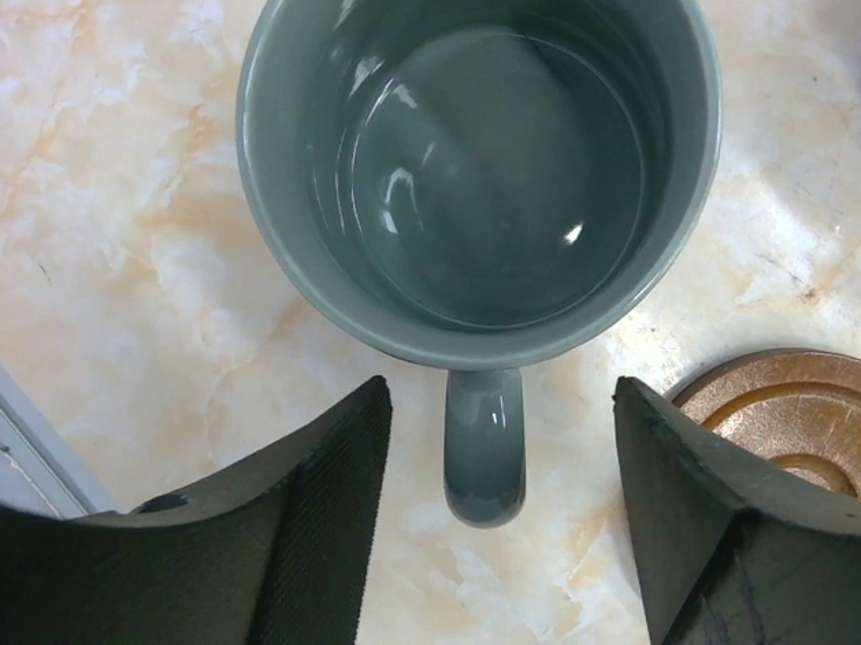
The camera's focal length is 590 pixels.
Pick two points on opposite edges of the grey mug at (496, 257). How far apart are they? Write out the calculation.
Actual span ≈ 7.5 cm
Endpoints: (275, 257), (675, 257)
Apparent span = 675 - 275 = 400 px
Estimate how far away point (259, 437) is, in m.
0.21
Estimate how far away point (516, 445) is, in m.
0.13
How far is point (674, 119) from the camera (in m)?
0.12
